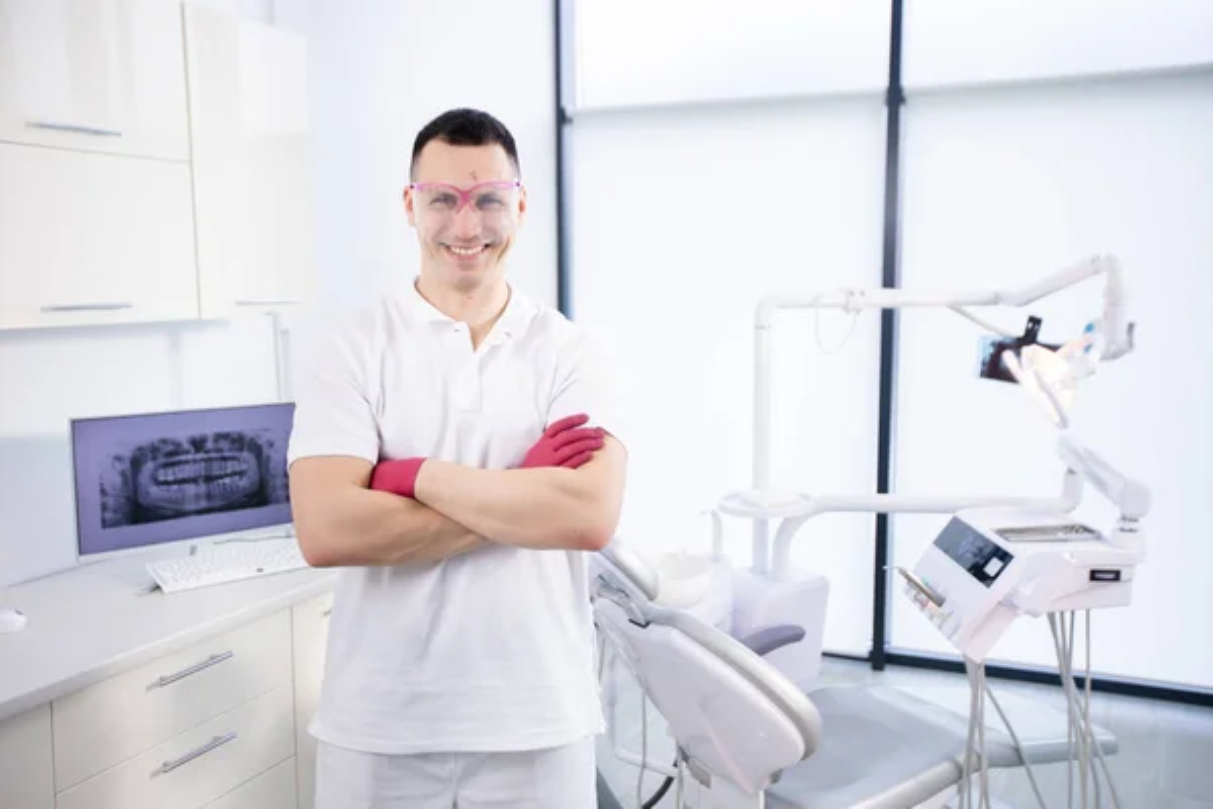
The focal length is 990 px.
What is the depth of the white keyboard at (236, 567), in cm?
234.0
